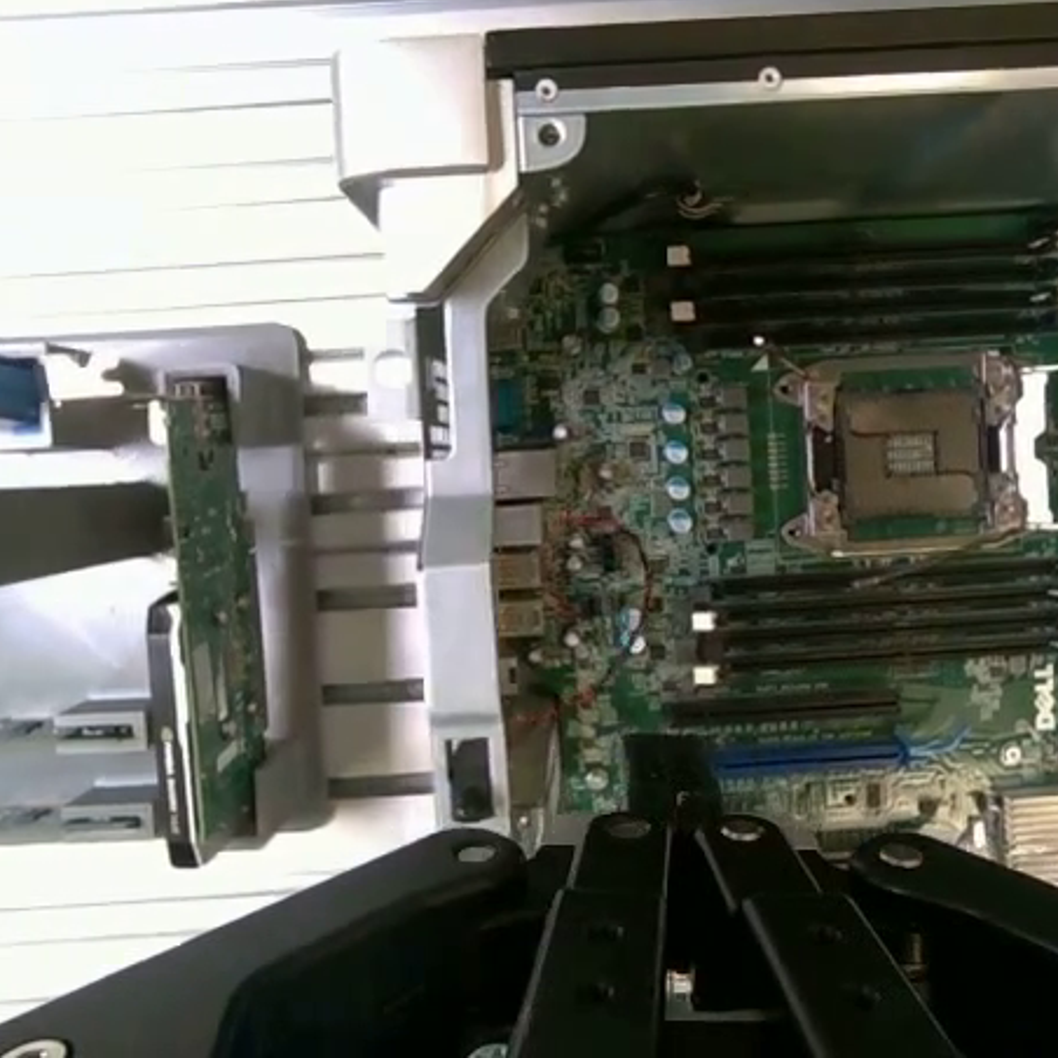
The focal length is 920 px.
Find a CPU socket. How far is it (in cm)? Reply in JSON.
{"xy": [907, 466], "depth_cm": 35.9}
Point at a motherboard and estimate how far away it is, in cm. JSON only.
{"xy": [881, 509], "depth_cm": 35.9}
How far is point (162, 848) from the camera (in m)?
0.381
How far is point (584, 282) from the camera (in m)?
0.358
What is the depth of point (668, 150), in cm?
24.9
